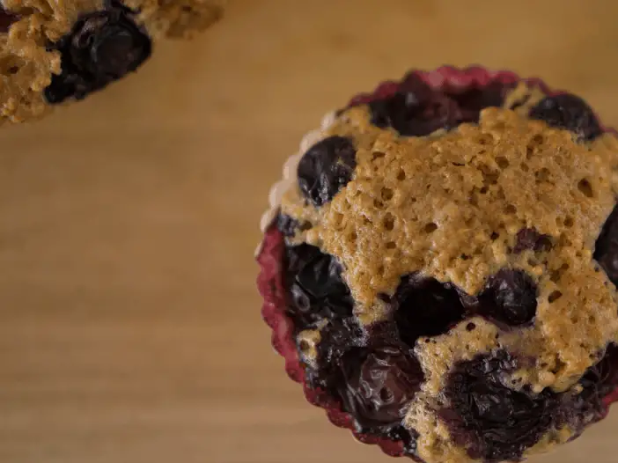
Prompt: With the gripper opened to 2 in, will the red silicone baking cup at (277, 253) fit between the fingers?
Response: Nope.

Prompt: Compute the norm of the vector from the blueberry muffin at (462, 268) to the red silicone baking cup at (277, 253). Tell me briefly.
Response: Roughly 1.4 in in a straight line.

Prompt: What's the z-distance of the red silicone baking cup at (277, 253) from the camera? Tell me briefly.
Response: It's about 7.8 in away.

